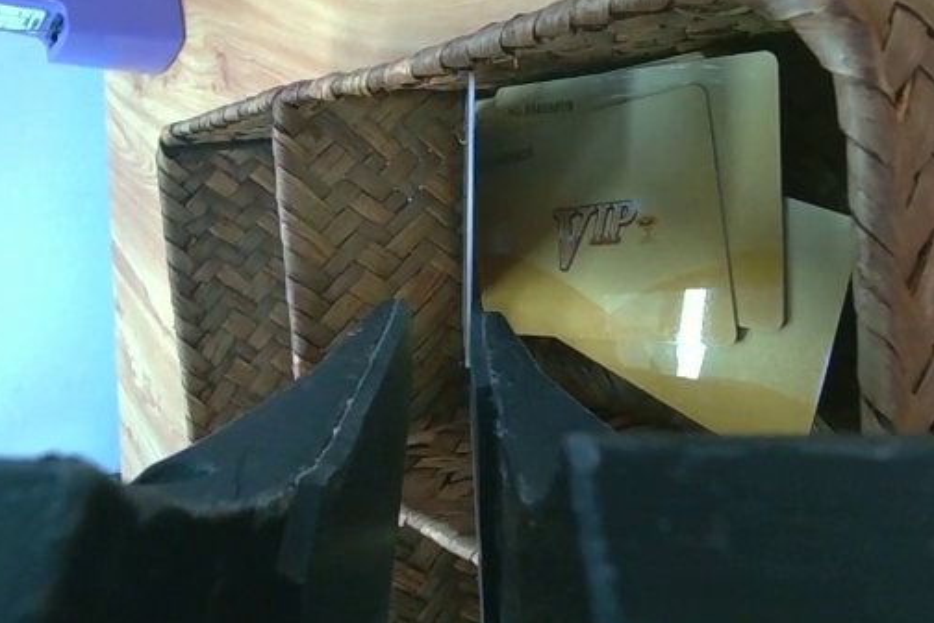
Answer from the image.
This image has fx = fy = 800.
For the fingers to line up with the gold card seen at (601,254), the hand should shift 3.7 centimetres to the right.
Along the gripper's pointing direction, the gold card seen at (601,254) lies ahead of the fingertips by 3.4 centimetres.
